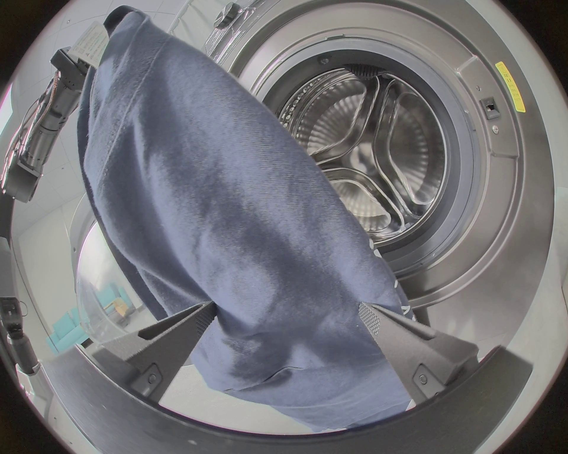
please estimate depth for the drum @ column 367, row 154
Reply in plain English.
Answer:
Somewhere near 37.4 cm.
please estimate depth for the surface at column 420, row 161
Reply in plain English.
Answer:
It's 32.2 cm away.
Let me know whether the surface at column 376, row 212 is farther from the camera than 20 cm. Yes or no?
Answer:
yes
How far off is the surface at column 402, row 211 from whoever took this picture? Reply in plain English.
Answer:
Close to 39.4 cm.
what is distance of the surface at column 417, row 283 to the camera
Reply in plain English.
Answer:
The depth is 16.5 cm.
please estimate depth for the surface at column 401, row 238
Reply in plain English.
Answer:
Roughly 21.7 cm from the viewpoint.
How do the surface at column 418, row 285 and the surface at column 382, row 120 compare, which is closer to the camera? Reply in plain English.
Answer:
The surface at column 418, row 285, by the look of it.
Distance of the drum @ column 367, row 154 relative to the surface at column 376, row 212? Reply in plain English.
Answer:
About 18.2 cm.
